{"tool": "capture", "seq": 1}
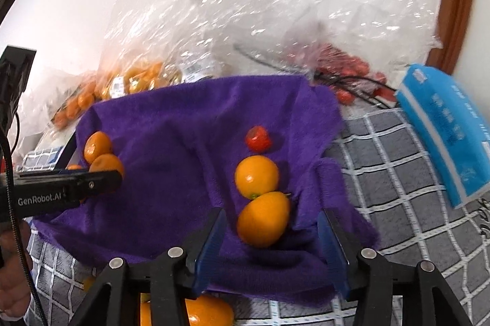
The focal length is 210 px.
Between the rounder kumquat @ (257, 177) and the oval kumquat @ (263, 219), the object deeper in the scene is the rounder kumquat.
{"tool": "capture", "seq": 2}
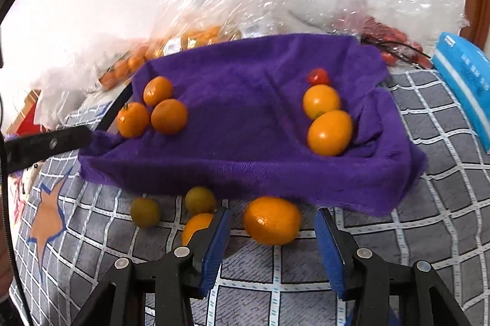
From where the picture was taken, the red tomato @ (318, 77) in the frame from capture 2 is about 20 cm away.
